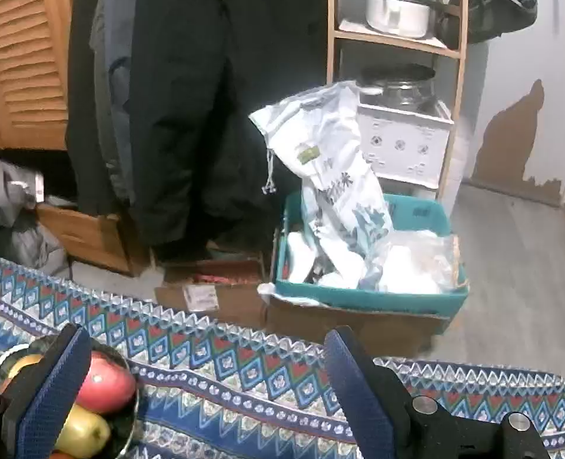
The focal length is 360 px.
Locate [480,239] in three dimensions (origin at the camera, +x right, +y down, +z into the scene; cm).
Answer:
(79.9, 3.4, 129.8)

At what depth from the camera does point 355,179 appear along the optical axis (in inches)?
27.76

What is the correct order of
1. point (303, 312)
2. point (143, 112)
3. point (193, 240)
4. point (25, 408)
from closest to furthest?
point (25, 408) → point (143, 112) → point (303, 312) → point (193, 240)

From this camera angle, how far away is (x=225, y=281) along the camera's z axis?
0.91m

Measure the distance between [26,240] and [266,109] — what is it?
32.33 inches

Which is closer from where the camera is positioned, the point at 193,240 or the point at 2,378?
the point at 2,378

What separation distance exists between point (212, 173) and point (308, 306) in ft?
1.07

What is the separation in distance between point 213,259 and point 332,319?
434 millimetres

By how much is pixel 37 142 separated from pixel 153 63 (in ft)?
1.67

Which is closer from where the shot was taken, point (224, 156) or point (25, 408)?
point (25, 408)

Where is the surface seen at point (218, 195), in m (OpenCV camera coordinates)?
(-0.133, -0.072, 0.744)

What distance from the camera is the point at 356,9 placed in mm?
863

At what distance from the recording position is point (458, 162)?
1094 mm

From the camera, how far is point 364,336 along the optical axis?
0.66m

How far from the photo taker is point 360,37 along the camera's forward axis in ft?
2.23

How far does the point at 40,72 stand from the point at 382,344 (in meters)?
0.96

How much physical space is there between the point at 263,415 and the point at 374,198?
1.581 feet

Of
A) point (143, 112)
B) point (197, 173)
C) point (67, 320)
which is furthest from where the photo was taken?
point (197, 173)

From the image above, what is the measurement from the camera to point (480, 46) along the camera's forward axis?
85.8cm

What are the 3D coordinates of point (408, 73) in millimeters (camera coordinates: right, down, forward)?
(331, -382, 816)

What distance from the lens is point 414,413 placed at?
2.98 inches

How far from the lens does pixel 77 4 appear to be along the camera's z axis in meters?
0.53

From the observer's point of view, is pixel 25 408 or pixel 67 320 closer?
pixel 25 408
